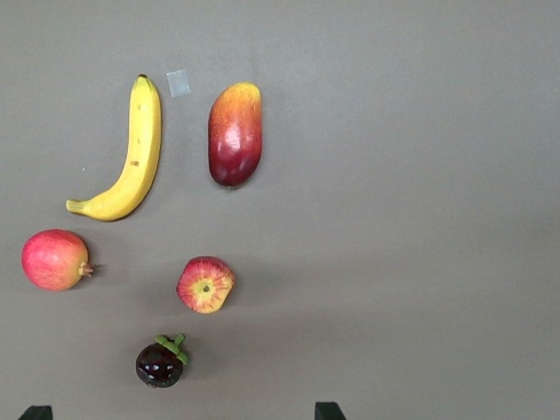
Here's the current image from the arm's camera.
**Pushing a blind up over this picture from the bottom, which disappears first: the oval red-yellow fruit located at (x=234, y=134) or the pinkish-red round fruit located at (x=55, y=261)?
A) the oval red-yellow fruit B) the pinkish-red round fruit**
B

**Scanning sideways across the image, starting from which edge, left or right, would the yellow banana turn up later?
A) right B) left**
A

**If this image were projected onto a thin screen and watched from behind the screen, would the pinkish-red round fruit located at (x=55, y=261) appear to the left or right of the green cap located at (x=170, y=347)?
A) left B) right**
B

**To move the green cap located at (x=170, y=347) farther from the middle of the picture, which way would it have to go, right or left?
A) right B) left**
B

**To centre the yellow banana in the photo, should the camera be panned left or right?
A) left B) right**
A

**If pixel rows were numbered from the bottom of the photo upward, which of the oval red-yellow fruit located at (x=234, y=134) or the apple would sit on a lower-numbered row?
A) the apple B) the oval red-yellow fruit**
A

